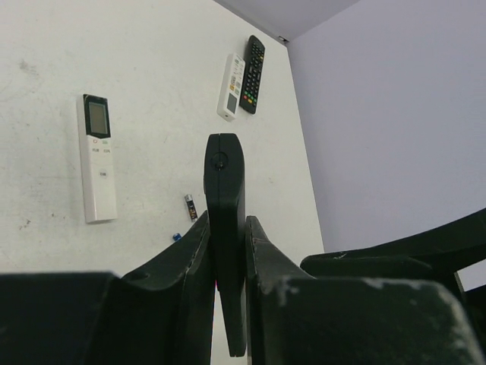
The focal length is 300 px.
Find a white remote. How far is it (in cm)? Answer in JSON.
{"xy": [93, 121], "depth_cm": 35.0}
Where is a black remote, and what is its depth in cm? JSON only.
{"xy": [255, 49], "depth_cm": 65.4}
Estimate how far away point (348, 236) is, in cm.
74.6
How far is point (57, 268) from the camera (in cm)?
31.5
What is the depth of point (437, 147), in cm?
62.5
